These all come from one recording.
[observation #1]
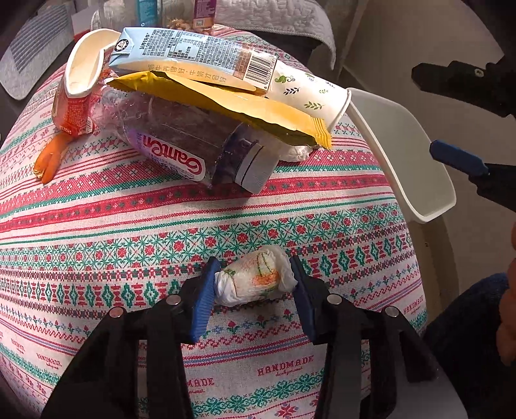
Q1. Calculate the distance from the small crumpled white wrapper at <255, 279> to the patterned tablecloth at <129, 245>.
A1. approximately 3.6 inches

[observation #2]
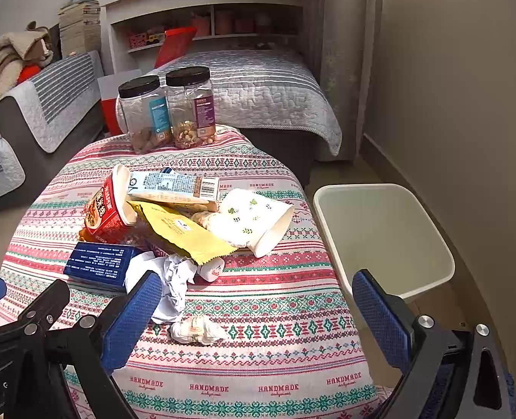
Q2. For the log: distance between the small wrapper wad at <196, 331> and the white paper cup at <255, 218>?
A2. approximately 5.9 inches

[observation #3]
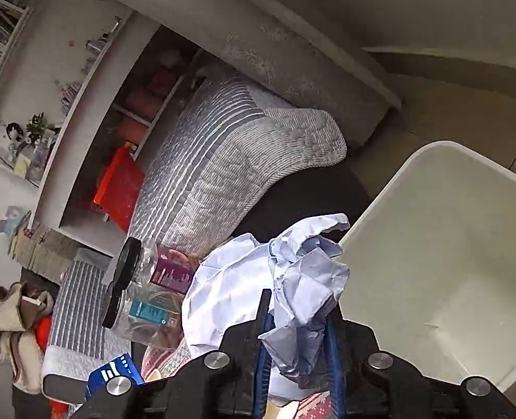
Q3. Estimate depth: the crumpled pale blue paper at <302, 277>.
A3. approximately 4.1 inches

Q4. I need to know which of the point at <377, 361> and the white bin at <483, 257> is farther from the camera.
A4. the white bin at <483, 257>

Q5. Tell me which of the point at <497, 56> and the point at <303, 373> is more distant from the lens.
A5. the point at <497, 56>

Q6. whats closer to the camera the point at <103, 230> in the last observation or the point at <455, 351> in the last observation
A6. the point at <455, 351> in the last observation

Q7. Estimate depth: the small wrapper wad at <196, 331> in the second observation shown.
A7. approximately 8.2 inches

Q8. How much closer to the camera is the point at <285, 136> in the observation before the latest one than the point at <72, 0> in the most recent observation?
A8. 17.7 inches

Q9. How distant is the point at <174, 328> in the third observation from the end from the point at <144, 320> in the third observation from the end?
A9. approximately 0.6 inches

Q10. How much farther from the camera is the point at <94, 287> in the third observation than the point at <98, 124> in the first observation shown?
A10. 42.7 inches

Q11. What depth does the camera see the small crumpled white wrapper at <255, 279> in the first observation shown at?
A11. approximately 3.9 inches

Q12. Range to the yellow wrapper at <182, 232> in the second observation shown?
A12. approximately 9.5 inches

